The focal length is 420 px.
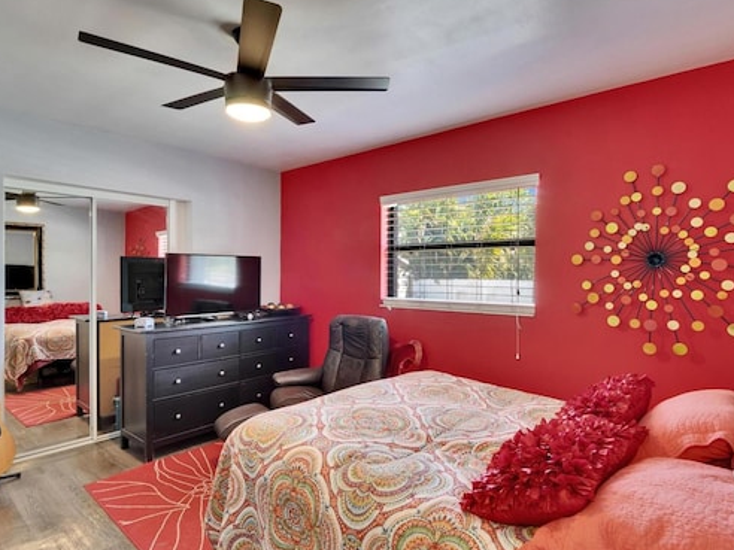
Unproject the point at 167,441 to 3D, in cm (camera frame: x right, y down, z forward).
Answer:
(-156, 131, 329)

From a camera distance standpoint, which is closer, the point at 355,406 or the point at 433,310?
the point at 355,406

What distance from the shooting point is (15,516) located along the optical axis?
247 centimetres

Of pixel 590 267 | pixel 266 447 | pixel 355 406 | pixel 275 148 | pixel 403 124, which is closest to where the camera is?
pixel 266 447

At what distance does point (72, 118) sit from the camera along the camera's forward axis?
314cm

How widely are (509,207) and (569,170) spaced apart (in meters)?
0.48

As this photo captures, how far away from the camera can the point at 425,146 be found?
3.49 m

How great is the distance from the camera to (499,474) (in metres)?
1.24

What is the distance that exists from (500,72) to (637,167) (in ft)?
3.35

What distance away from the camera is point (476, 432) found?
1.91 metres

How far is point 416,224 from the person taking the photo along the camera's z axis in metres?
3.64

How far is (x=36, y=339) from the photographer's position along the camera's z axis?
11.2ft

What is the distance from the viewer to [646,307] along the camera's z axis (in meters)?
2.46

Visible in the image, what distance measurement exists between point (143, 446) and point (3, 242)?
1.81 m

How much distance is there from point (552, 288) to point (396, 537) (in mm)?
2070

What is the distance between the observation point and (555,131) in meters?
2.80

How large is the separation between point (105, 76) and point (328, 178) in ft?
7.09

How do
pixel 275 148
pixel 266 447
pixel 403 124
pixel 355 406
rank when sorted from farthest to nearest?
pixel 275 148 → pixel 403 124 → pixel 355 406 → pixel 266 447

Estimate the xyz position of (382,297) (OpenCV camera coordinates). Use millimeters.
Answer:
(148, 204, 3827)

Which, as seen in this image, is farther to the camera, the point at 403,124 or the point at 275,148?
the point at 275,148

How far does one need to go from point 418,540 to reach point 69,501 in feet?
8.22

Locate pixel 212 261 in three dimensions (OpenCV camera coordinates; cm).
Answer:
(-145, -13, 395)
